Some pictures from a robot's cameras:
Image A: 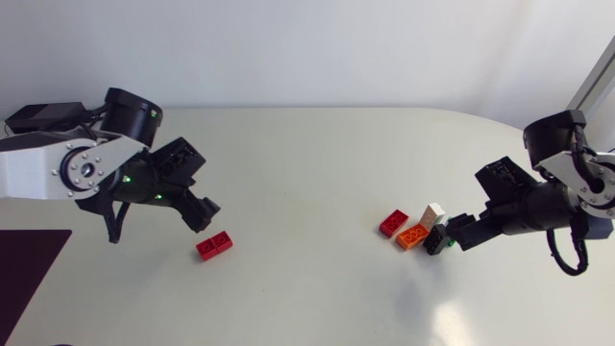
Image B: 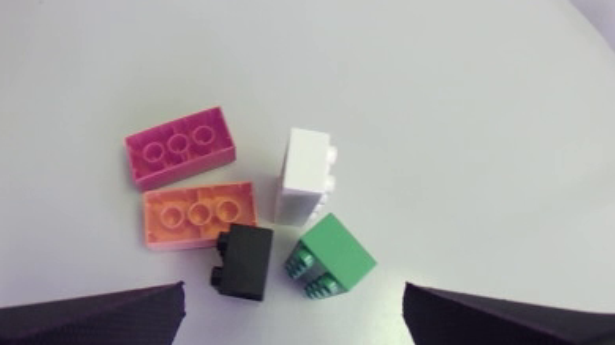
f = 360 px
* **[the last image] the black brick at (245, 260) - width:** 2.0cm
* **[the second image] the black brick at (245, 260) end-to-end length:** 3.1cm
